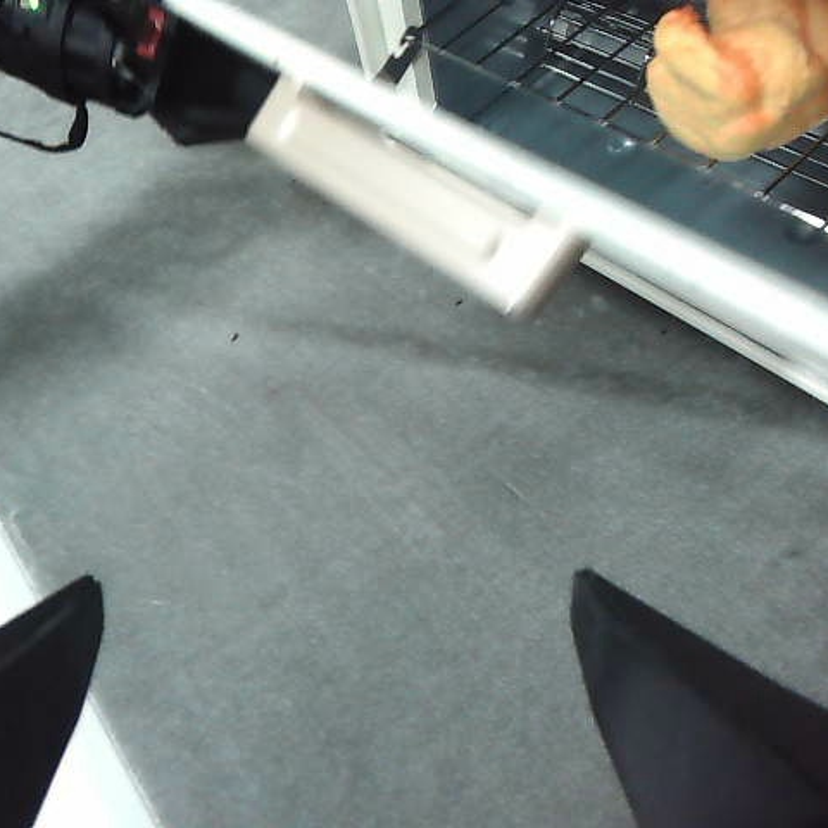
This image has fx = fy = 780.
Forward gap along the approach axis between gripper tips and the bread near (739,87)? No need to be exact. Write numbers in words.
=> Sixteen centimetres
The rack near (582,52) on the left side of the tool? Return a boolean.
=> False
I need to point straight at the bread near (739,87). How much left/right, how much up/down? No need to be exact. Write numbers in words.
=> Right: twelve centimetres and up: eight centimetres
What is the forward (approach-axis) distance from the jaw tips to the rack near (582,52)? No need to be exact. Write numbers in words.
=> Thirty-seven centimetres
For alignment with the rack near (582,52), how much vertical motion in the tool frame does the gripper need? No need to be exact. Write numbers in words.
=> Up: ten centimetres
